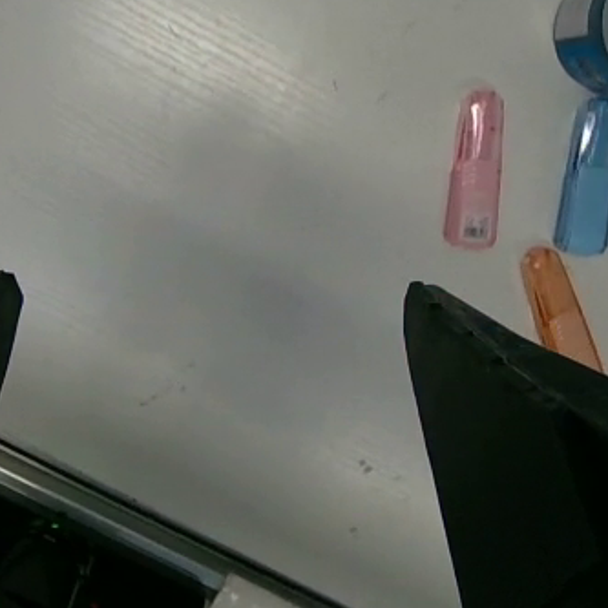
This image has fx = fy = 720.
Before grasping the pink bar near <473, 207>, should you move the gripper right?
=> Yep.
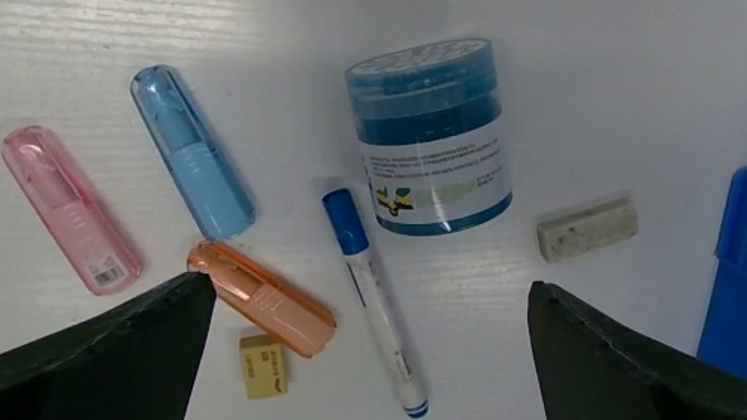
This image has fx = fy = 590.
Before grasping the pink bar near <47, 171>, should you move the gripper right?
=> Nope.
